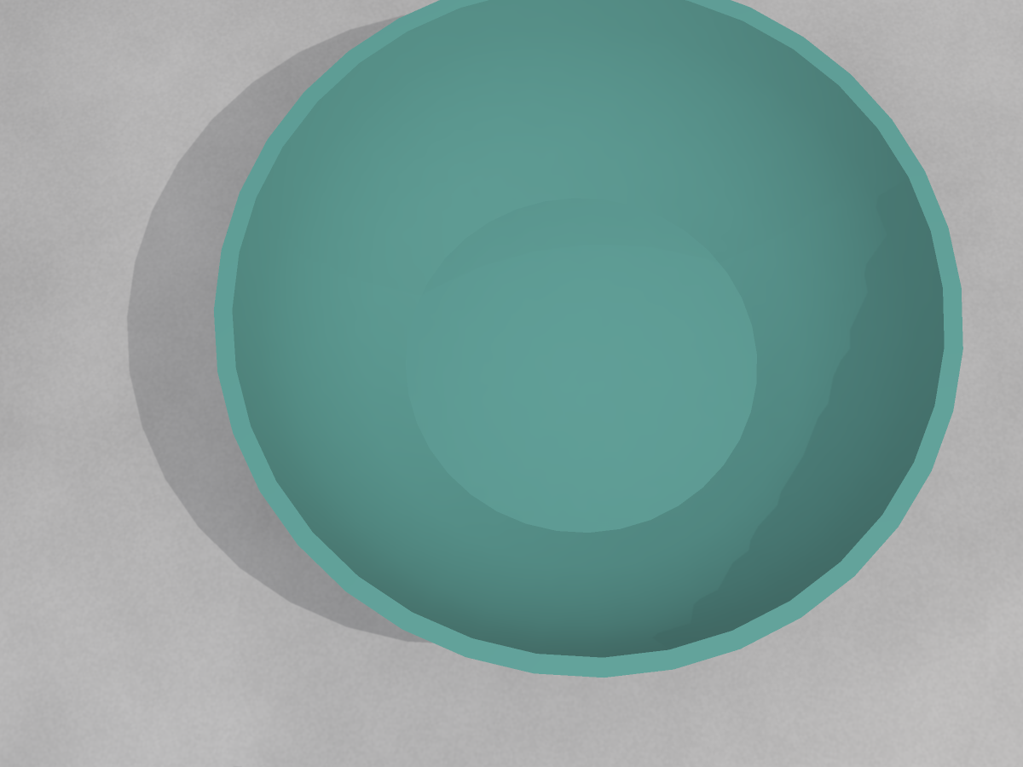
Question: In this picture, how far from the camera is the spot at pixel column 746, row 455? No need to be exact.
Answer: 27 cm

Question: Distance of the spot at pixel column 480, row 10 relative to the bowl near column 588, row 329? No need to be exact.
Answer: 6 cm

Question: Estimate how far from the lens the spot at pixel column 878, row 308 is. No need to be exact.
Answer: 26 cm

